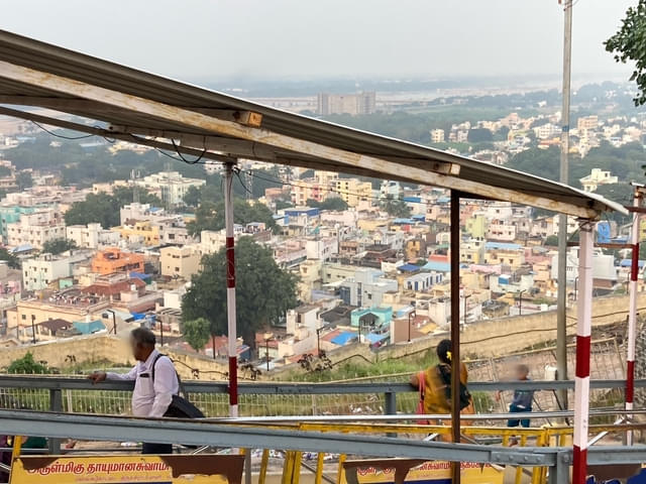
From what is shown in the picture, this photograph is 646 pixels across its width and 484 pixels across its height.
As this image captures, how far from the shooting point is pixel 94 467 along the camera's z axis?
359cm

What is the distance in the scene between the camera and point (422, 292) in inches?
1558

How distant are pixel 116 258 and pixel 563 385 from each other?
1499 inches

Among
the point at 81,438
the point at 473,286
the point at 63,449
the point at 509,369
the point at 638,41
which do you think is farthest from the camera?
the point at 473,286

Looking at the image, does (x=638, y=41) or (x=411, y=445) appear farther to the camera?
(x=638, y=41)

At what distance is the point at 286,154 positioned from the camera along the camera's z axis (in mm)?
4352

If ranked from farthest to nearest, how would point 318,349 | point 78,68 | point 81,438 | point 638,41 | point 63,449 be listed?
1. point 318,349
2. point 638,41
3. point 63,449
4. point 81,438
5. point 78,68

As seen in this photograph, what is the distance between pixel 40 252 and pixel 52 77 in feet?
142

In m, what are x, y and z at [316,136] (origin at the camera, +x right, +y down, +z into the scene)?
(-0.03, -0.41, 2.91)

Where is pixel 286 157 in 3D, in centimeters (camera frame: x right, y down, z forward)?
(-22, -51, 456)

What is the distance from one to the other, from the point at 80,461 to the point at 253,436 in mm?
1062

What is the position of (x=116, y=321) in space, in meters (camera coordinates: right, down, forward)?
(-8.08, 3.10, 29.69)

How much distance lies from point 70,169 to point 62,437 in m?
53.3

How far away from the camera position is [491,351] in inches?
966

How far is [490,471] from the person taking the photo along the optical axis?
413cm

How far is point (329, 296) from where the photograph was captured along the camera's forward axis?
3878cm

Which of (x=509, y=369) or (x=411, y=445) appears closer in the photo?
(x=411, y=445)

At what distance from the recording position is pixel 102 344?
22.1 m

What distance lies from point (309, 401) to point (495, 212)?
43.7 m

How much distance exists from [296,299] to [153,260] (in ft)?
34.5

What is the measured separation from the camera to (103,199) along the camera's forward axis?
4775cm

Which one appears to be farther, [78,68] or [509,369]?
[509,369]

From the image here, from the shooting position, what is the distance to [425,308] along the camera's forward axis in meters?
35.9
